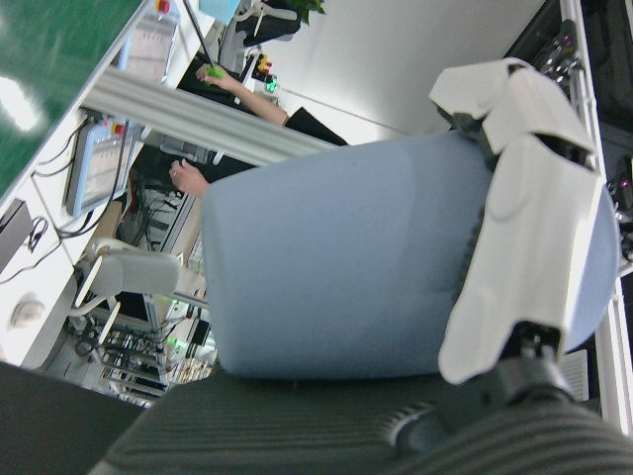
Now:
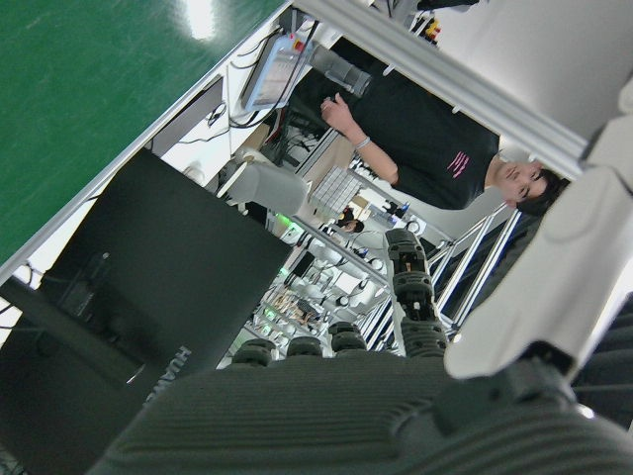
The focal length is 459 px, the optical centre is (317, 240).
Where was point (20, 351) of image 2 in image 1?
out of view
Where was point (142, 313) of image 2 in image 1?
out of view
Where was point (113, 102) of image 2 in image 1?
out of view
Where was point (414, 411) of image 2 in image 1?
on the gripper
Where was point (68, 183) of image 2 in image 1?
out of view
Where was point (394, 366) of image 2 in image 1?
moved
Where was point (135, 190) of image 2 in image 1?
out of view
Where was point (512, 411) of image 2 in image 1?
on the gripper
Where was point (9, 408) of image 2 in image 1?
out of view
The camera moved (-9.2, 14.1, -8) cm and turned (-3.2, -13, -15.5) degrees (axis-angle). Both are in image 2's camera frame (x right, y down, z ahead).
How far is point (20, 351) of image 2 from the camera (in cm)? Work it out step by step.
Match in image 1: out of view, so can't triangulate
Estimated depth ≈ 71.6 cm
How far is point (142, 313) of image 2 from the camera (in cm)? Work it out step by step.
Match in image 1: out of view, so can't triangulate
Estimated depth ≈ 68.9 cm
